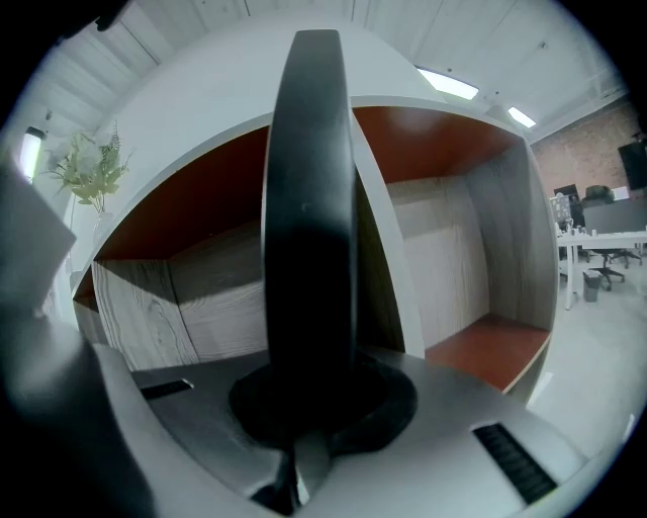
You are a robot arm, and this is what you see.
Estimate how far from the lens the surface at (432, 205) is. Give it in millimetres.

196 millimetres

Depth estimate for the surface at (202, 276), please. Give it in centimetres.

20 centimetres

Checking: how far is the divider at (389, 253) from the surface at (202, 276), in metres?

0.26 metres

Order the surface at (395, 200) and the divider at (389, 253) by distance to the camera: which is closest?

the divider at (389, 253)

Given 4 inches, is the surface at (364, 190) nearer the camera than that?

yes

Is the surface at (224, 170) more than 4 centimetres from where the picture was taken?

yes

